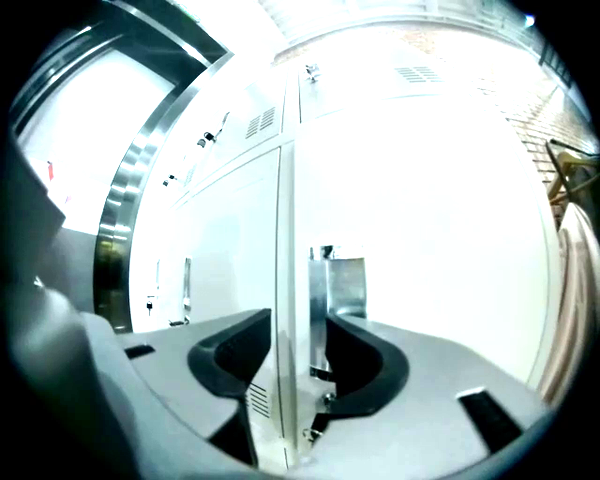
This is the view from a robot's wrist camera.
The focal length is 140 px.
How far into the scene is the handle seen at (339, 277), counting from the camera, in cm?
About 11.2 centimeters

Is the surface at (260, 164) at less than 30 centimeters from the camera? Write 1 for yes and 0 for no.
1

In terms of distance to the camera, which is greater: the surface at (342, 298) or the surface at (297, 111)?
The surface at (297, 111)

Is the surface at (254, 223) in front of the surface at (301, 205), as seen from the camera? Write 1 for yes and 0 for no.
0

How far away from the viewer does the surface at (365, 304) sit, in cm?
About 9.9 centimeters

